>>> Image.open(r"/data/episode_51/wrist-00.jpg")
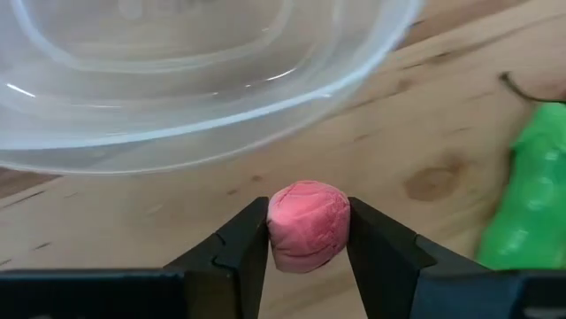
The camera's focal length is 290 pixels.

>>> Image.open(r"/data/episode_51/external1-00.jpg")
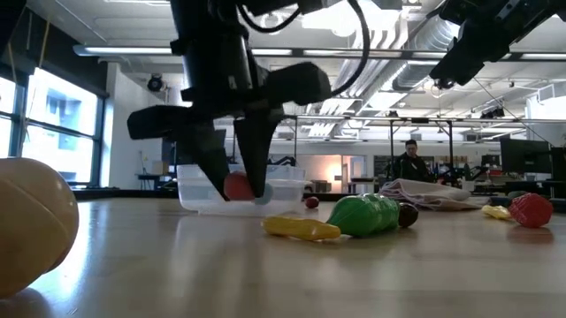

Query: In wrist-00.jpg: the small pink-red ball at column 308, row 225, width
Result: I'd estimate 0.025 meters.
